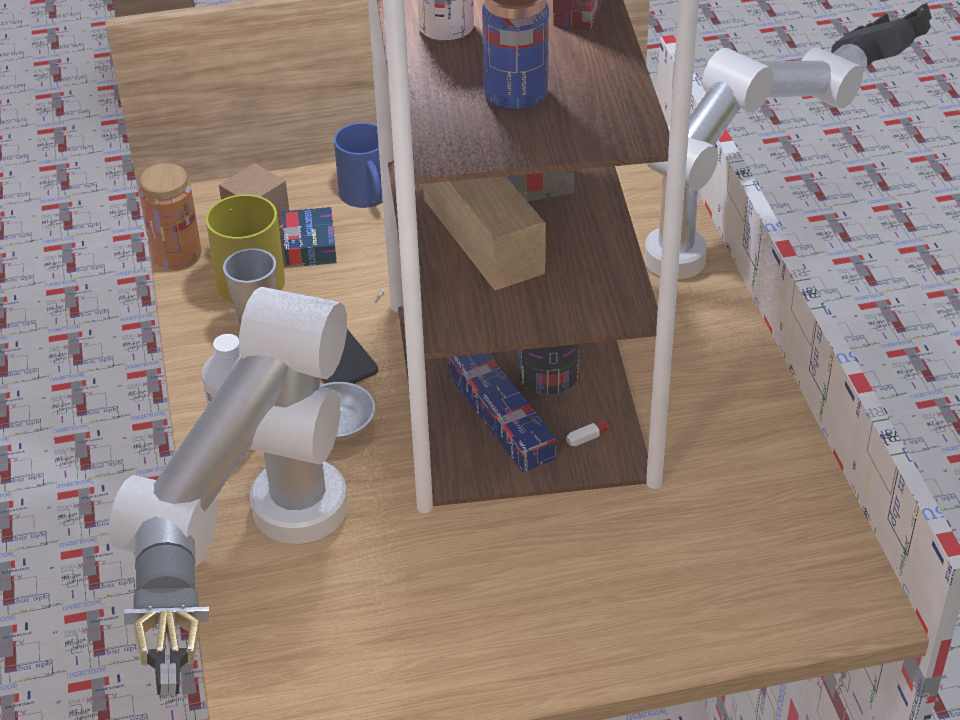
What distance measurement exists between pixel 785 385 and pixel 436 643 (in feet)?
1.90

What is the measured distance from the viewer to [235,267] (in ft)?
7.25

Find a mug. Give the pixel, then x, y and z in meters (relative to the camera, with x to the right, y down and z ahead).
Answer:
(358, 165), at (-0.167, -0.268, 2.373)

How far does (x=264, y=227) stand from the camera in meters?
2.29

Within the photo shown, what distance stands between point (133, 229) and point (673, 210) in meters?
2.33

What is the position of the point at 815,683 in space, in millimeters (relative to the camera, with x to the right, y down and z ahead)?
(442, 426, 2271)

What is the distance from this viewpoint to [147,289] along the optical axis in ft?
12.13

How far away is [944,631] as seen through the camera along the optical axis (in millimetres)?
1831

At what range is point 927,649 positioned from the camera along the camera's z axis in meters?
1.86

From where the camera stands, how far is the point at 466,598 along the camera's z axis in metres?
1.91

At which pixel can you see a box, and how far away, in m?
[503, 410], 2.059 m

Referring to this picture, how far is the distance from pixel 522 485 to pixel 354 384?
256 millimetres

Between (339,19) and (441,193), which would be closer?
(441,193)

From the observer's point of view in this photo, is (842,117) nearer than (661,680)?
No

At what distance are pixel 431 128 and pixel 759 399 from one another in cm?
61.7

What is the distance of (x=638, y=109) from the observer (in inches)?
69.36

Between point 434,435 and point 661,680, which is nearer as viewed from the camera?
point 661,680

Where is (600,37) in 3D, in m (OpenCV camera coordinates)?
(0.130, -0.348, 1.862)

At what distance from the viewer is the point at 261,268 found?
7.291ft
